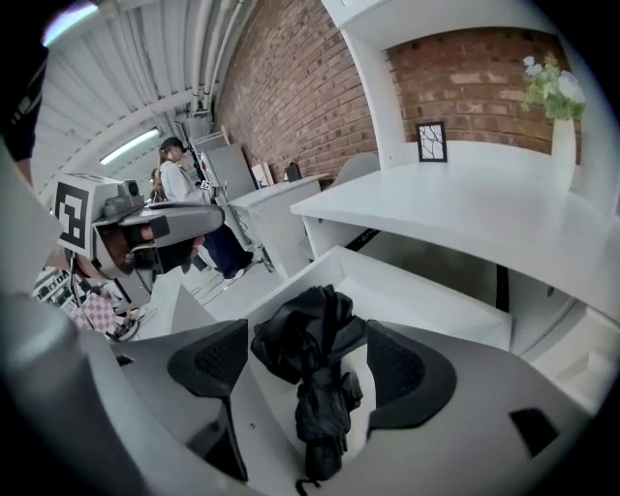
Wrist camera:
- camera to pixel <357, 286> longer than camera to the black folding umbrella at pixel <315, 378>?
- yes
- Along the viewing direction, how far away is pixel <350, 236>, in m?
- Close to 0.381 m.
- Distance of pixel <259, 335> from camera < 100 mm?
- no
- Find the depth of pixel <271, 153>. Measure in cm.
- It's about 135.2 cm away.
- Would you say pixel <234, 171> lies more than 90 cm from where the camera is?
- yes
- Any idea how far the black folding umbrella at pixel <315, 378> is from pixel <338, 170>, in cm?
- Close to 101.7 cm.
